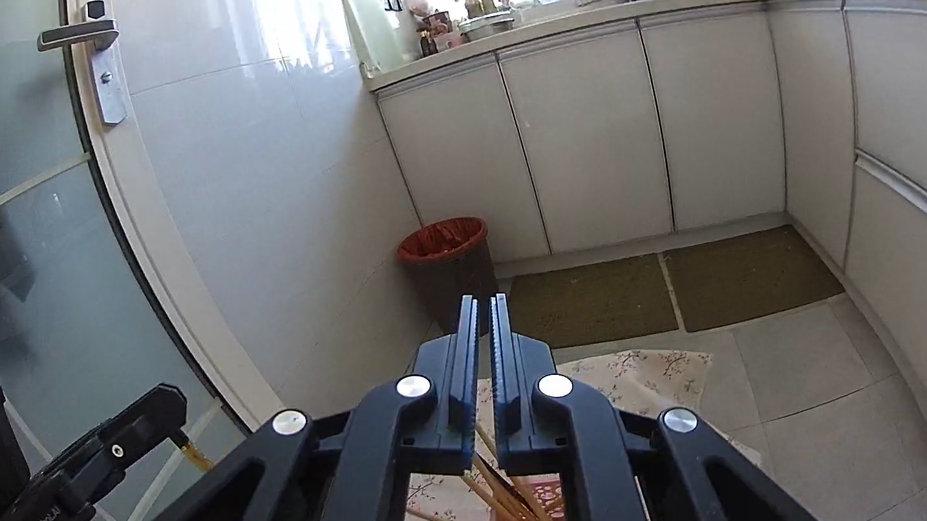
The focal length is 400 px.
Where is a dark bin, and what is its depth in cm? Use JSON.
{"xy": [446, 258], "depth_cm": 100.9}
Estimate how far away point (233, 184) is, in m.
0.64
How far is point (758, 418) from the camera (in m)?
0.57
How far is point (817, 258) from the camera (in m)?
0.87
